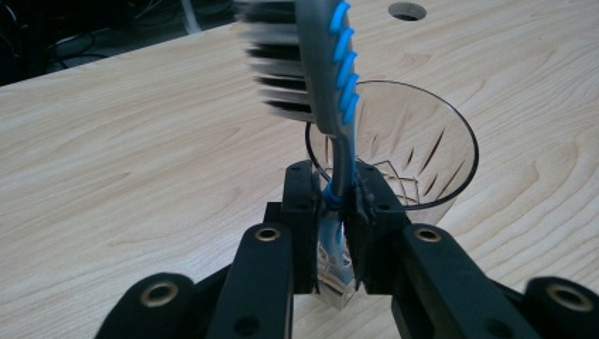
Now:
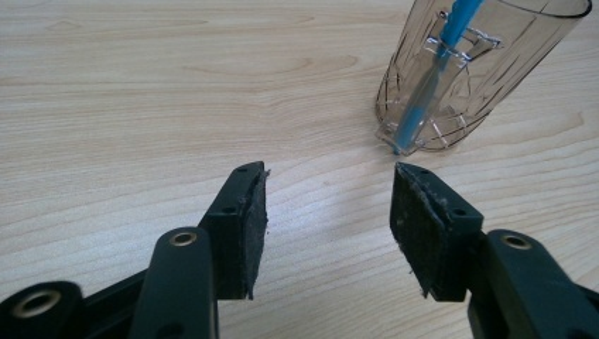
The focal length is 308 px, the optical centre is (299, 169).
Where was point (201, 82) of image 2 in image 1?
[128, 259]
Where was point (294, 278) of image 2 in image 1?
out of view
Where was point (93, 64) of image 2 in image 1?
[14, 271]
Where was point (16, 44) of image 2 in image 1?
out of view
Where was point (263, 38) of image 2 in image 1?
[188, 176]
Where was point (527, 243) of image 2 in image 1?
on the gripper
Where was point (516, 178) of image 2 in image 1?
hidden
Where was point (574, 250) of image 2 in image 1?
out of view
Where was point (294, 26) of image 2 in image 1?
[220, 147]
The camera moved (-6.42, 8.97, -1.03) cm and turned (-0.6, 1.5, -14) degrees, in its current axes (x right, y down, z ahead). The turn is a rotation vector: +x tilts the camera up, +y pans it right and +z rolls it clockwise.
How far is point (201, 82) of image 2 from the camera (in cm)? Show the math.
Same point in image 1: (128, 259)
Lens distortion: small
With the camera's turn undone = (128, 259) rotated by (0.6, -1.5, 14) degrees = (101, 211)
Disparity in y = 211 - 82 = 129 px
Pixels from centre = 211 - 169 = 42 px
Depth = (focal length × move down - pixels from centre × move ahead) / disparity = (308 × 8.97 - 42 × (-1.03)) / 129 = (2762.76 - (-43.26)) / 129 = 2806.02 / 129 = 21.8 cm
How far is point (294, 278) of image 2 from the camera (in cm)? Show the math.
Same point in image 1: out of view, so can't triangulate
Depth ≈ 15.0 cm
